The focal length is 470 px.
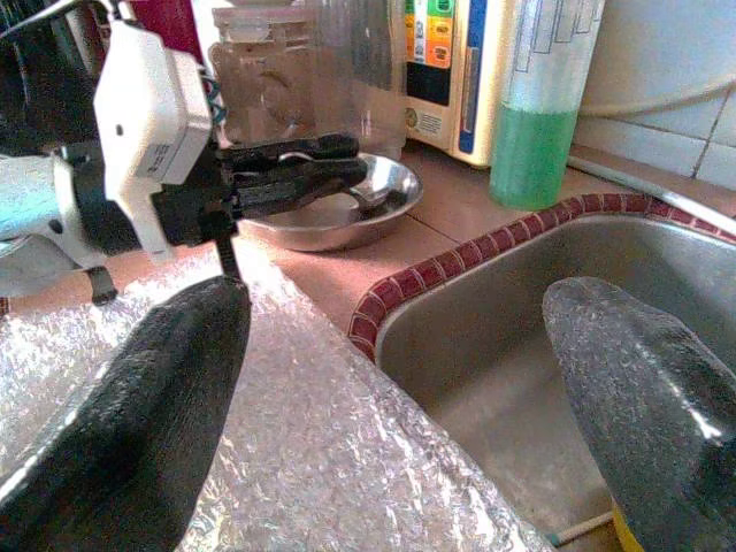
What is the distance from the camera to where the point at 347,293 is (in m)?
0.299

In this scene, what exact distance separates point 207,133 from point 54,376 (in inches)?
5.99

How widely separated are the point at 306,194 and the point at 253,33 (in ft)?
0.866

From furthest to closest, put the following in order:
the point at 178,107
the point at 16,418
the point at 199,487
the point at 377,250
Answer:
the point at 377,250
the point at 16,418
the point at 178,107
the point at 199,487

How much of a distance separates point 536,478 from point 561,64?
30.4 cm

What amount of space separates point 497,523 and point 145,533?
130 millimetres

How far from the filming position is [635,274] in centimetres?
41.1

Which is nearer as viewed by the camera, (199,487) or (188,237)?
(199,487)

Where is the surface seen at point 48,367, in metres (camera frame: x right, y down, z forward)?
(-0.162, 0.049, 0.234)

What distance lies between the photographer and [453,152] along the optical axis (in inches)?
17.14

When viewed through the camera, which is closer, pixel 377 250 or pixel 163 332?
pixel 163 332

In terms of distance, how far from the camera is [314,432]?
7.47 inches

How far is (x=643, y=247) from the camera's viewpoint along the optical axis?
398mm

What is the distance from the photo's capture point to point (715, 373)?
6.2cm

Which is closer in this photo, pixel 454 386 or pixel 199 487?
pixel 199 487

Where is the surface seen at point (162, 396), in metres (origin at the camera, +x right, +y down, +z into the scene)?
(-0.028, 0.017, 0.063)

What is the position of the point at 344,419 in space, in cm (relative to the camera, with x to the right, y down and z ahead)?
(-0.9, 6.3, 19.5)

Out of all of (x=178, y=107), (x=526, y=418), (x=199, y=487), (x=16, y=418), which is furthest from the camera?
(x=526, y=418)

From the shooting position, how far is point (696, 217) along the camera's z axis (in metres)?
0.372

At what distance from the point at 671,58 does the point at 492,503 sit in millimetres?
443

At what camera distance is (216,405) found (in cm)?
7.9

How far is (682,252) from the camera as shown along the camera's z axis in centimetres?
37.9

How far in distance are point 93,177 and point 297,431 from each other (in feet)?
0.475
